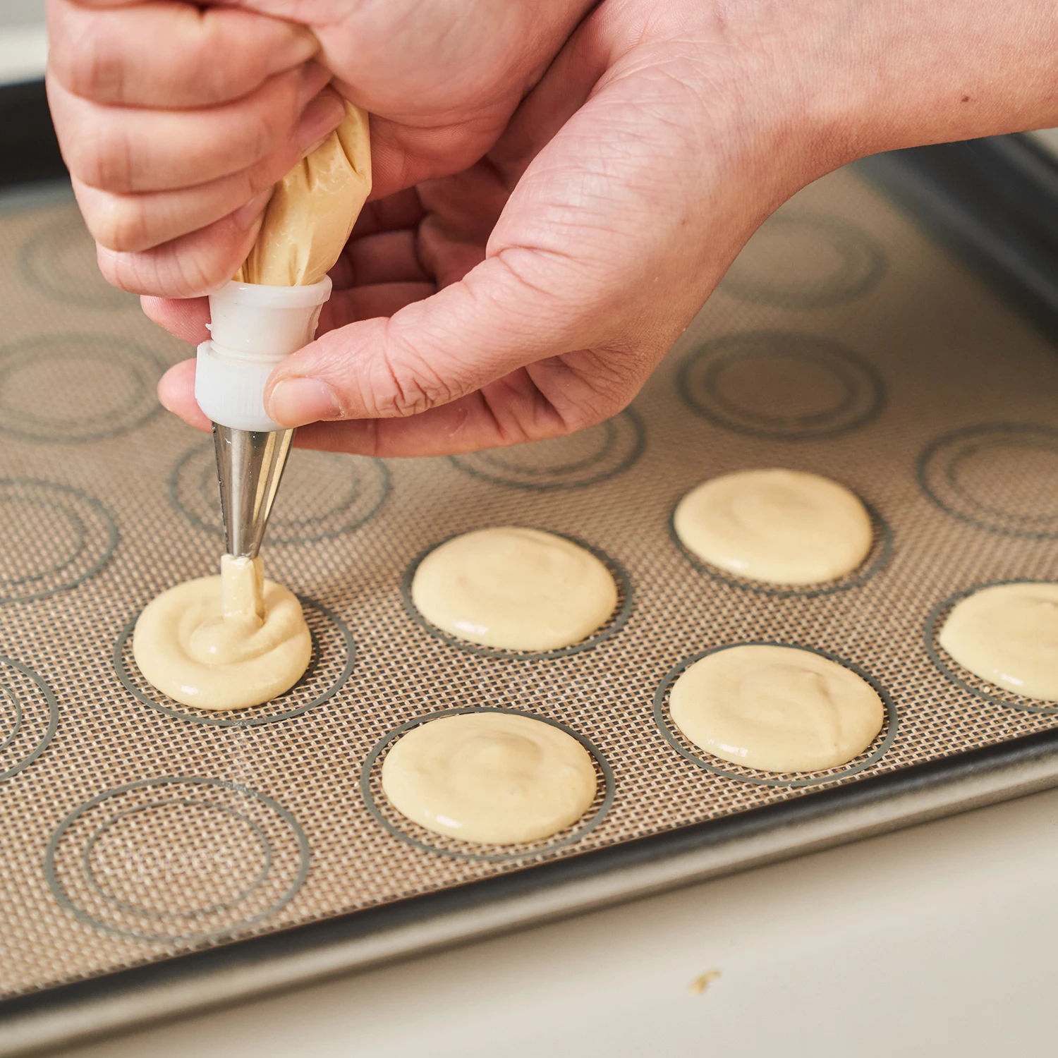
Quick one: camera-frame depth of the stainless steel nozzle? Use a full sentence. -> The stainless steel nozzle has a depth from the camera of 39.3cm.
